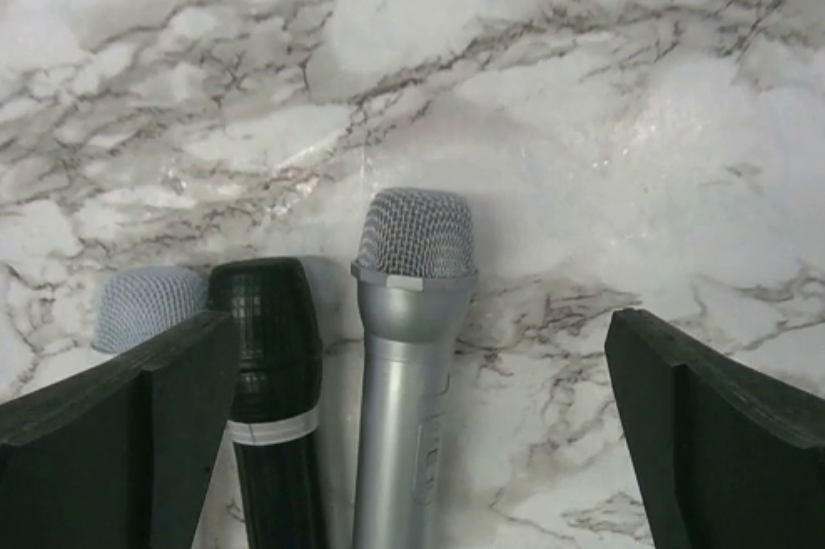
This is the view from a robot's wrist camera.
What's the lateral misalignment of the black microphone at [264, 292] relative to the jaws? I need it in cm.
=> 6.4 left
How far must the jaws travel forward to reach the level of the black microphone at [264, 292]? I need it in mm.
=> 66
